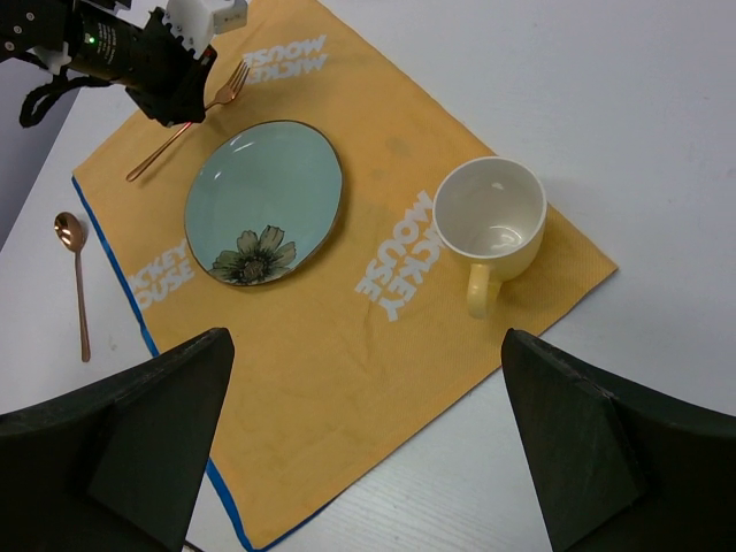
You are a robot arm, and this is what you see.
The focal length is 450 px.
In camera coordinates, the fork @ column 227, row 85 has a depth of 59 cm.
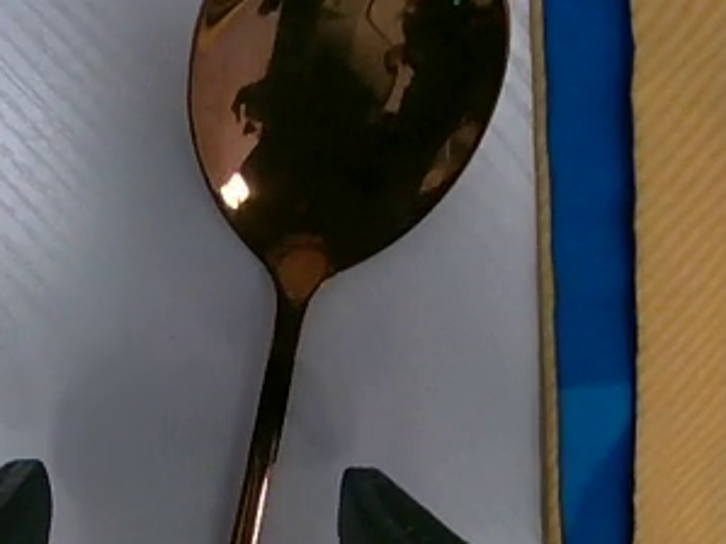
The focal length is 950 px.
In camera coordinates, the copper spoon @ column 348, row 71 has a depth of 12 cm.
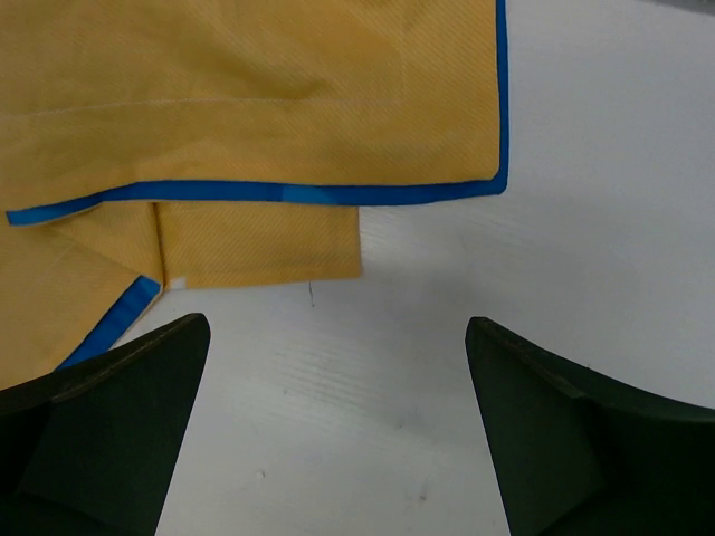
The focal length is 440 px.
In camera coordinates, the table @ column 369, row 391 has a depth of 25 cm.
